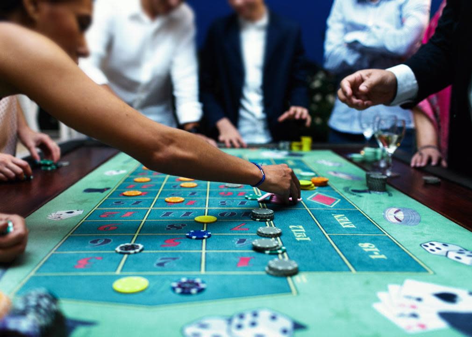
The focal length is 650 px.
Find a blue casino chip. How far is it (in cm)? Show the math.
Position in the image: (188, 286)
Edges: (171, 286), (205, 285)
Apparent size = sqrt((205 - 171)^2 + (286 - 285)^2) = 34 px
Physical size: about 4.0 cm
Distance from the camera = focal length * physical size / apparent size = 650 * 4.0 / 34 = 76.5 cm
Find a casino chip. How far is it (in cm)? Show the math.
Position in the image: (131, 284)
Edges: (111, 286), (148, 282)
Apparent size = sqrt((148 - 111)^2 + (286 - 282)^2) = 37 px
Physical size: about 4.2 cm
Distance from the camera = focal length * physical size / apparent size = 650 * 4.2 / 37 = 73.8 cm
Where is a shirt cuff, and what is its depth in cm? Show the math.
Position in the image: (404, 84)
Edges: (403, 64), (405, 103)
Apparent size = sqrt((405 - 403)^2 + (103 - 64)^2) = 39 px
Physical size: about 7.5 cm
Distance from the camera = focal length * physical size / apparent size = 650 * 7.5 / 39 = 125.0 cm
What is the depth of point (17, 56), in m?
0.792
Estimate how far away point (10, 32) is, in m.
0.782
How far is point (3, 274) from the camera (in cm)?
77.0
